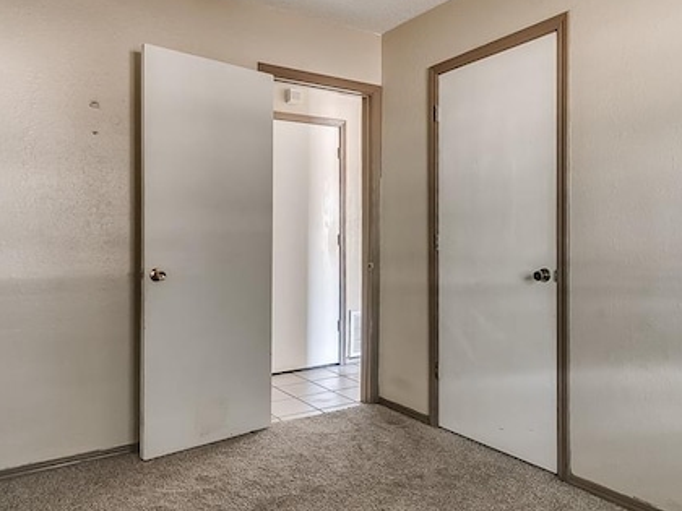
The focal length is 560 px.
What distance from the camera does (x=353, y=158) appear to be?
4595 millimetres

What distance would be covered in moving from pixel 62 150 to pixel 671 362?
9.07 feet

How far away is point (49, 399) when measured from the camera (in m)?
2.61

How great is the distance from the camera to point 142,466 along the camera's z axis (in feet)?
8.73

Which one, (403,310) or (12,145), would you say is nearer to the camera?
(12,145)

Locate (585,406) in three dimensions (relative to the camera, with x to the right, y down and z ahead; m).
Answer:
(1.06, 0.66, 2.42)

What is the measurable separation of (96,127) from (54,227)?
0.52m

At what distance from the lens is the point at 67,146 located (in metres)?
2.63

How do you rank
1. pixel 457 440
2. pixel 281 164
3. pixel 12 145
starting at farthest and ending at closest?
pixel 281 164
pixel 457 440
pixel 12 145

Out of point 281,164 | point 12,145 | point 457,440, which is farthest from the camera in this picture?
point 281,164

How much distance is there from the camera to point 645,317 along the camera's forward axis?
7.22 ft

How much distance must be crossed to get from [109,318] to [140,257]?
339 mm

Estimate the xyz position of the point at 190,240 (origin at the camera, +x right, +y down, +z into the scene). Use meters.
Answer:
(-0.76, -0.07, 2.84)

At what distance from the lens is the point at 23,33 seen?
2.52 metres

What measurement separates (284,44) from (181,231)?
4.30ft

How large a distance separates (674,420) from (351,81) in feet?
8.33

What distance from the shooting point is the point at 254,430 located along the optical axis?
3.11 meters

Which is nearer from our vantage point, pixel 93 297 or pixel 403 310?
pixel 93 297

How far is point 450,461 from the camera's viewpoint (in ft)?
8.90

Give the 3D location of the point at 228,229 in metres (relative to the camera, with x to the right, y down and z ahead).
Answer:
(-0.60, -0.14, 2.97)

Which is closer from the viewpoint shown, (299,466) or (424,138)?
(299,466)

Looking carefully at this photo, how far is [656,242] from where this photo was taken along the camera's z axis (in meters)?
2.16

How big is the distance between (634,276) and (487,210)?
85 cm
